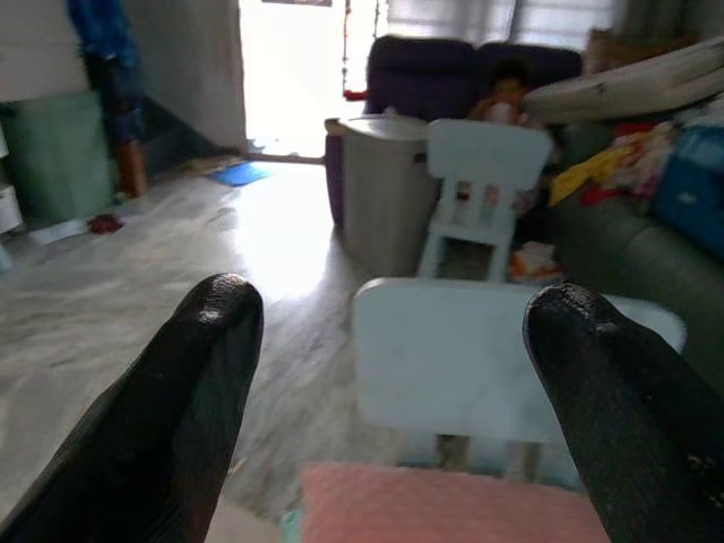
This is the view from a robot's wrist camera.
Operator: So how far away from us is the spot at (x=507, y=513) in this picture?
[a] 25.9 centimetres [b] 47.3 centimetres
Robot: [b] 47.3 centimetres
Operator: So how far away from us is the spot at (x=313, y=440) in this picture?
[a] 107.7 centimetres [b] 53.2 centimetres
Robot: [a] 107.7 centimetres
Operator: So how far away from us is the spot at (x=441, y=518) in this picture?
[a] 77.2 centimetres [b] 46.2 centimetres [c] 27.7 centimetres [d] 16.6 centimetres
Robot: [b] 46.2 centimetres
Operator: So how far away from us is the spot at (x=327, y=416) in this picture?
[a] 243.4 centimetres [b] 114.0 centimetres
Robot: [b] 114.0 centimetres
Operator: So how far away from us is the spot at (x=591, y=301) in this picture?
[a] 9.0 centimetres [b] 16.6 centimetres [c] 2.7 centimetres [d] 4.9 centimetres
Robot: [a] 9.0 centimetres
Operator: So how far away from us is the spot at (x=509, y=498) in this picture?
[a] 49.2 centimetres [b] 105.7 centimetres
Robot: [a] 49.2 centimetres
